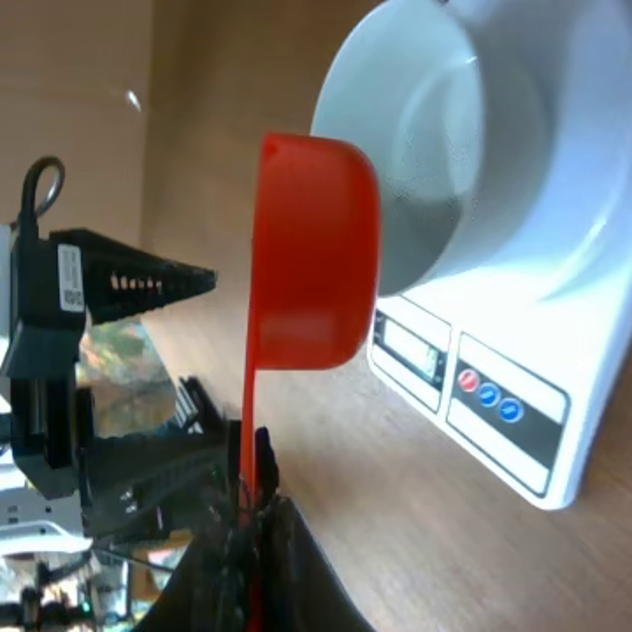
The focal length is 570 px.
Vertical direction in the photo, the scale at column 501, row 341 to the white bowl at column 427, row 95: up.
to get centred horizontally in the frame, the scale at column 501, row 341 needs to go left.
To be horizontally centred in the photo, the white bowl at column 427, row 95 would need to move left.
